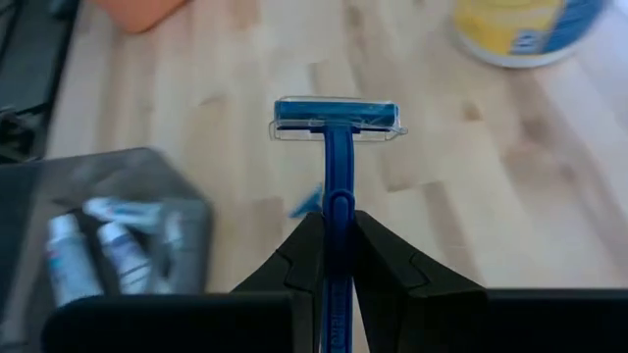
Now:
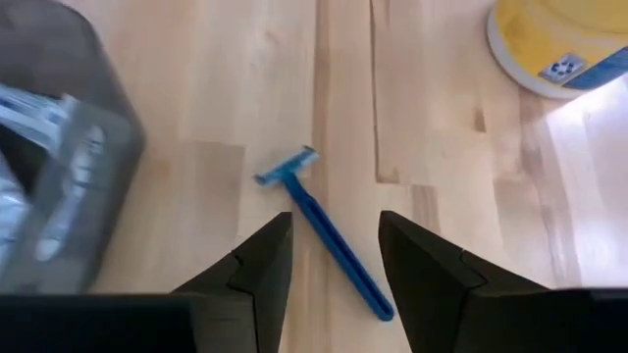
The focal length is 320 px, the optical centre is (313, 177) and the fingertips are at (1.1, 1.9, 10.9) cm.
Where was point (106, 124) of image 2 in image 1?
[188, 208]
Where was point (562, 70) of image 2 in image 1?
[527, 42]
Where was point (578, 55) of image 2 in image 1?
[527, 28]
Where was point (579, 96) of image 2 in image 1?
[564, 54]
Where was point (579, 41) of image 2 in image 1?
[519, 18]
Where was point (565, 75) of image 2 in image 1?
[535, 45]
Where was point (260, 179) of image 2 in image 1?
[293, 216]
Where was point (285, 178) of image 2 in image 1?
[313, 210]
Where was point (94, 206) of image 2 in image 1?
[189, 263]
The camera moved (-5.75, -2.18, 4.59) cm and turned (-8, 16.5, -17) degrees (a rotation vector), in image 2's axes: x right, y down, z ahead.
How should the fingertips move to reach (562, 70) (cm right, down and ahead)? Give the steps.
Same point in image 1: (527, 42)
Lens distortion: small
Corrected for the turn = (527, 42) rotated by (8, -16.5, 17) degrees = (452, 62)
Disparity in x = 452 - 562 = -110 px
Pixels from centre = 452 - 313 = 139 px
Depth = (focal length × move right - pixels from centre × move ahead) / disparity = (320 × (-5.75) - 139 × 4.59) / (-110) = (-1840 - 638.01) / (-110) = -2478.01 / (-110) = 22.5 cm
Right of the camera ≈ 17.8 cm
Down from the camera ≈ -7.7 cm
From the fingertips = (right, down, depth) - fingertips = (17.8, -7.7, 22.5) - (1.1, 1.9, 10.9) = (16.7, -9.6, 11.6) cm
Would the fingertips close on that exact spot? no
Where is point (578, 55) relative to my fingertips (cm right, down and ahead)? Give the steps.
Same point in image 1: (527, 28)
Lens distortion: small
Corrected for the turn = (527, 28) rotated by (8, -16.5, 17) degrees = (457, 50)
Disparity in x = 457 - 578 = -121 px
Pixels from centre = 457 - 313 = 144 px
Depth = (focal length × move right - pixels from centre × move ahead) / disparity = (320 × (-5.75) - 144 × 4.59) / (-121) = (-1840 - 660.96) / (-121) = -2500.96 / (-121) = 20.7 cm
Right of the camera ≈ 17.4 cm
Down from the camera ≈ -8.0 cm
From the fingertips = (right, down, depth) - fingertips = (17.4, -8.0, 20.7) - (1.1, 1.9, 10.9) = (16.3, -9.9, 9.8) cm
Would the fingertips close on that exact spot? no
